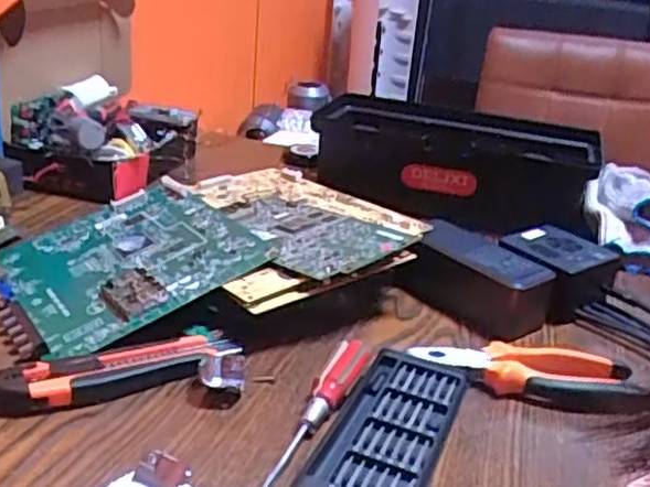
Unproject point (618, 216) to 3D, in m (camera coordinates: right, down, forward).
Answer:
(0.284, -0.026, 0.711)

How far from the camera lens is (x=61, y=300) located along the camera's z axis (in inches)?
21.49

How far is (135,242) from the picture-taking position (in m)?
0.607

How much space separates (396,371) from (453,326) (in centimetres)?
10.6

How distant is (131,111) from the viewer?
0.852 m

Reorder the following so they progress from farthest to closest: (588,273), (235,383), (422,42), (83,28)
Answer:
1. (422,42)
2. (83,28)
3. (588,273)
4. (235,383)

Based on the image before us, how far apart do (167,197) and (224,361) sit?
226mm

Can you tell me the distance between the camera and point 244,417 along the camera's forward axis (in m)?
0.461

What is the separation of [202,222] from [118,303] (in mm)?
122

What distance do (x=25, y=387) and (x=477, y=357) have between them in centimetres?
29.8

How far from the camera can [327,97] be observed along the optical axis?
1.247 meters

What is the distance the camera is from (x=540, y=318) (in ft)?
1.924

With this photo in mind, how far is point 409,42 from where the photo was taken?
1460 millimetres

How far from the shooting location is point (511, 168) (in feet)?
2.366

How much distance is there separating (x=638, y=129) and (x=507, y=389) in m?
0.981

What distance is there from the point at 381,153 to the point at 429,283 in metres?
0.198

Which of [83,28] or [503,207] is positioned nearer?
[503,207]

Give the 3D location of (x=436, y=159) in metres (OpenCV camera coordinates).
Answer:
(0.114, -0.086, 0.748)

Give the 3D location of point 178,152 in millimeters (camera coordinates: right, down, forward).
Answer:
(-166, -103, 821)

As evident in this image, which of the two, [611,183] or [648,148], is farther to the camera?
[648,148]

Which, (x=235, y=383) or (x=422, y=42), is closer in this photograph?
(x=235, y=383)

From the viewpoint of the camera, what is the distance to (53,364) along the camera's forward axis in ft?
1.534

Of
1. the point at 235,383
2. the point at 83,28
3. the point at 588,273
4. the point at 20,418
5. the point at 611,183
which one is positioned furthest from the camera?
the point at 83,28
